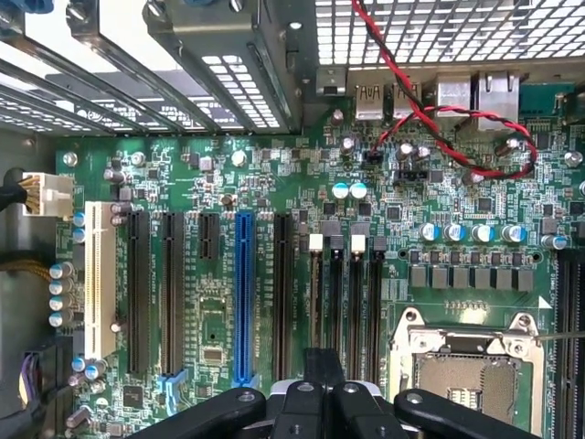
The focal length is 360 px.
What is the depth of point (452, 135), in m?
0.185
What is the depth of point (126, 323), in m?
0.200
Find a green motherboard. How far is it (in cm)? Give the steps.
Location: (236, 214)
Endpoints: (116, 284), (575, 224)
Size in pixels = √((575 - 116)² + (284 - 224)²) = 463 px
True size ≈ 24.9 cm
Depth = focal length × true size / size in pixels = 360 × 24.9 / 463 = 19.4 cm
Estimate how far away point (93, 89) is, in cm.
13.3
